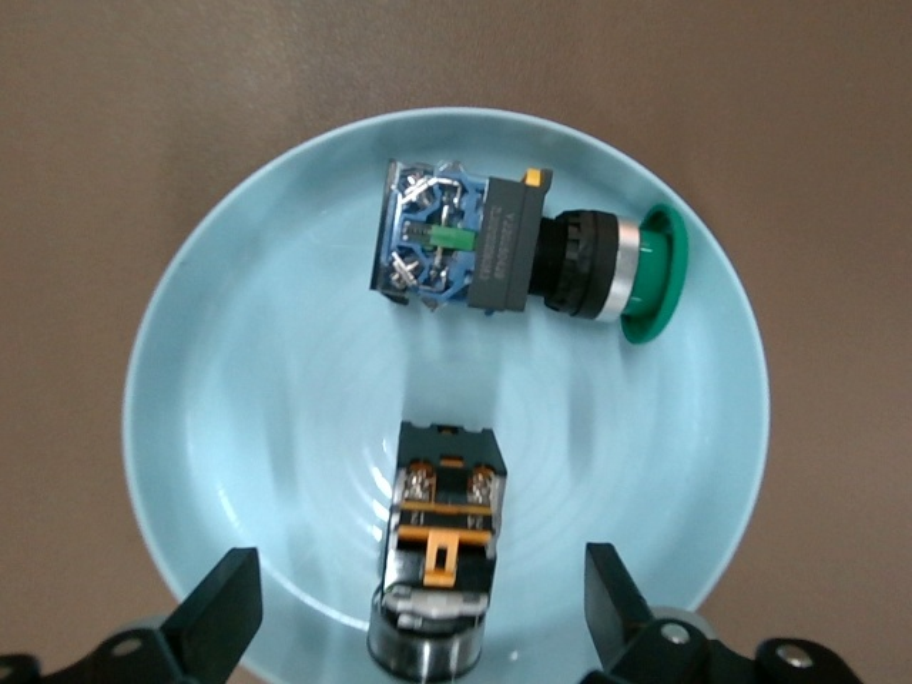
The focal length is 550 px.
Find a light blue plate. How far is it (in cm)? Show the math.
Pixel: (213, 428)
Edge pixels: (124, 396), (768, 396)
Span in the image = 768 - 124 = 644 px
True span ~ 18.1 cm
Depth = focal length * true span / span in the image = 550 * 18.1 / 644 = 15.5 cm
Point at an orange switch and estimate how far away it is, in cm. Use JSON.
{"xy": [443, 549], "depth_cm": 14.4}
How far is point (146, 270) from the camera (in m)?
0.16
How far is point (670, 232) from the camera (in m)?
0.15
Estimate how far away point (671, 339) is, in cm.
17.2
